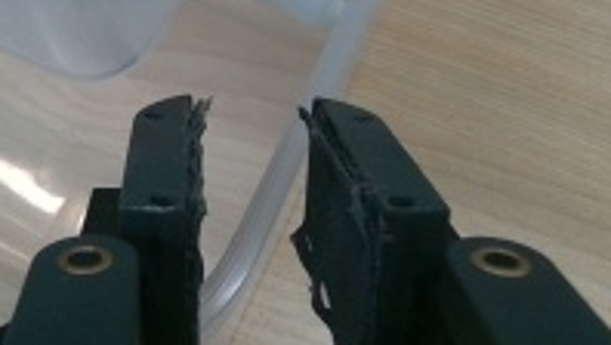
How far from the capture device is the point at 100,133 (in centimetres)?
21.4

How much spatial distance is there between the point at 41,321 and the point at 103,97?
17.1 centimetres

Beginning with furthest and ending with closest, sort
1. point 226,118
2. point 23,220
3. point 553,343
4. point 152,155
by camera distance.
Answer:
point 226,118 > point 23,220 > point 152,155 > point 553,343

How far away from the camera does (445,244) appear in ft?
0.26

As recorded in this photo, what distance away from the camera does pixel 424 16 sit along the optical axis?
0.806 feet

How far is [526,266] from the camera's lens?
0.250 ft

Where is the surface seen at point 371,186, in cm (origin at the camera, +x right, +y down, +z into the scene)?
(0.7, 0.1, 8.2)

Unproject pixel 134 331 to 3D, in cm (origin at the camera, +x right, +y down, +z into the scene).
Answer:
(-1.6, 1.4, 6.0)

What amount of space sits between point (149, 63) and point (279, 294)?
91 millimetres

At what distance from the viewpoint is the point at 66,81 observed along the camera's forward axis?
221 millimetres

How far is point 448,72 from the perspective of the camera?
23.7 cm

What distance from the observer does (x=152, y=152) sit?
8.8cm

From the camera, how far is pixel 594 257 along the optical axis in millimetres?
214

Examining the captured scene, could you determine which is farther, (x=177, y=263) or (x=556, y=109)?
(x=556, y=109)

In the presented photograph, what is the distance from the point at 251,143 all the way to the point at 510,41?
0.10 m

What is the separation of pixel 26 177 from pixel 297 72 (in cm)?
9.7

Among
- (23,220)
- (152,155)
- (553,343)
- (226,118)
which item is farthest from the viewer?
(226,118)

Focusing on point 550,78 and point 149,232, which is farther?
point 550,78

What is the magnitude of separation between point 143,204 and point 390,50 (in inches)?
6.94

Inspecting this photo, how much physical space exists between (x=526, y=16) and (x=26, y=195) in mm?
183

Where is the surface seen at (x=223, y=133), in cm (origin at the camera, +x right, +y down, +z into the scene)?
(-2.7, -1.3, 21.9)

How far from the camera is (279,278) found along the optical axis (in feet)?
0.67

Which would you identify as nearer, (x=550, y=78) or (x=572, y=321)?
(x=572, y=321)
